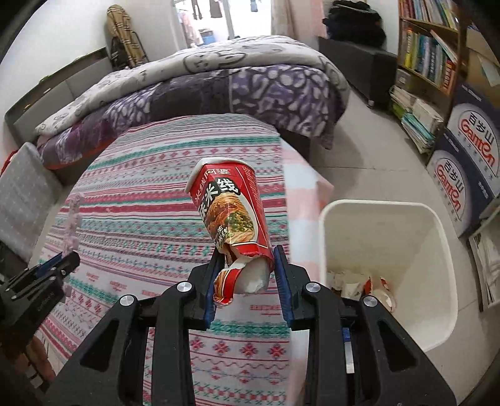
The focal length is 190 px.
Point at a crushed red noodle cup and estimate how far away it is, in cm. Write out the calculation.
Pixel: (221, 186)
Endpoints: (208, 233), (265, 218)
Apparent span = sqrt((265 - 208)^2 + (233 - 218)^2) = 59 px
Actual span: about 3.4 cm
Depth = focal length * actual span / apparent span = 190 * 3.4 / 59 = 10.9 cm
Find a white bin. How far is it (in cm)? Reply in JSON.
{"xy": [396, 241], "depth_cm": 26.4}
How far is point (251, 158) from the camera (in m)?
0.325
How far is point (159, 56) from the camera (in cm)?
183.4
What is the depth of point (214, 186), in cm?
11.4
